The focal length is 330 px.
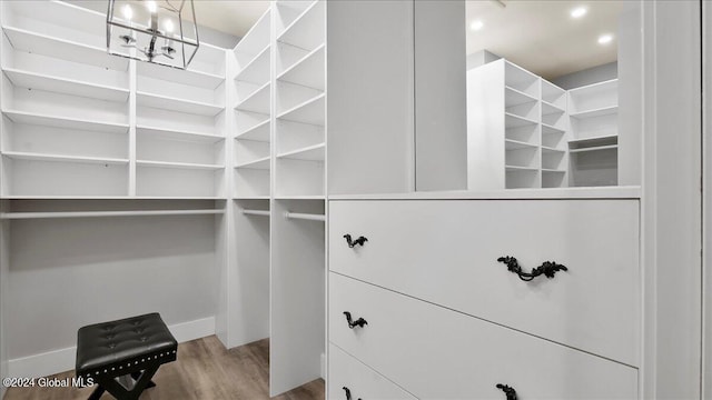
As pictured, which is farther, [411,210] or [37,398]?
[37,398]

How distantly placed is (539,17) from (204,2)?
2.36 m

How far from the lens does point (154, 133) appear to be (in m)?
2.50

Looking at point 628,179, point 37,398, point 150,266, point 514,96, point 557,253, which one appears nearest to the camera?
point 557,253

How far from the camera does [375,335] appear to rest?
1239 millimetres

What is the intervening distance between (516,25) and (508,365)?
1161 millimetres

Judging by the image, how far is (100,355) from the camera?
158cm

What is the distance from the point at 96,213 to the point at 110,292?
0.72 m

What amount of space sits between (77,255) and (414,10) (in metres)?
2.72

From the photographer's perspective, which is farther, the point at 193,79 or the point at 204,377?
the point at 193,79

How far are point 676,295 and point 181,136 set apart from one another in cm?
285

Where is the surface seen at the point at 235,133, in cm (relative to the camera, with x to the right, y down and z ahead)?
(-96, -53, 261)

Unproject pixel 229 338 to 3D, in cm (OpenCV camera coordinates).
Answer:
(-99, 108, 256)

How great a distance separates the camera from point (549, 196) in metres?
0.74

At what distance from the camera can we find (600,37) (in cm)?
98

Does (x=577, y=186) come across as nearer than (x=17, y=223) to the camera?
Yes

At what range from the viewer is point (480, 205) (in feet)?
2.89

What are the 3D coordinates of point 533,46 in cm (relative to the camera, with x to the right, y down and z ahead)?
(63, -55, 116)

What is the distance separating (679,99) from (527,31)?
2.64 feet

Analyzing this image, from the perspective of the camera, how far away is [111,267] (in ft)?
8.04

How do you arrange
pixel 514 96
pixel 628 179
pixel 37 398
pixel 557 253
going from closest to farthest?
pixel 557 253, pixel 628 179, pixel 514 96, pixel 37 398

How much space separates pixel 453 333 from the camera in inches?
37.5

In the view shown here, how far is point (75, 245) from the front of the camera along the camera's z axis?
232cm
